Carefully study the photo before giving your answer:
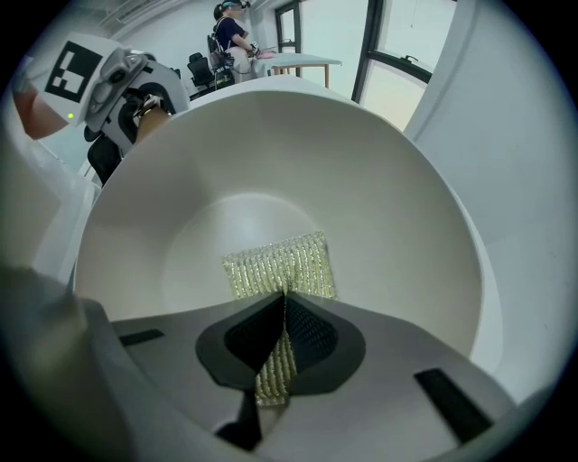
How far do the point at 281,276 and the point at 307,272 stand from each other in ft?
0.083

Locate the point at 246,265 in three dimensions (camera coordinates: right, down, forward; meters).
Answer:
(-0.043, 0.039, 0.131)

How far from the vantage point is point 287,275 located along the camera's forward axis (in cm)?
12.6

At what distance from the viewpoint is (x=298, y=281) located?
124mm

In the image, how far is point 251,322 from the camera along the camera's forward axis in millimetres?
69

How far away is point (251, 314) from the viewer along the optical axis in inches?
2.79

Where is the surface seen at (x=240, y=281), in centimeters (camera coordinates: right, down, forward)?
(-4.7, 5.5, 12.6)

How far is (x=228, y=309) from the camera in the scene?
7.2 cm

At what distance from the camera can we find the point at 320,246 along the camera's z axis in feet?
0.425

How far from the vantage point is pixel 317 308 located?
7.6 centimetres

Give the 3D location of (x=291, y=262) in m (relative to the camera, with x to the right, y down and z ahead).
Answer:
(0.003, 0.034, 0.129)

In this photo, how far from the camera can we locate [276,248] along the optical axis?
0.436 feet

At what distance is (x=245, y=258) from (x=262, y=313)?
6.5cm

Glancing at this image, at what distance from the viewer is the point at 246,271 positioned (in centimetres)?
13.0
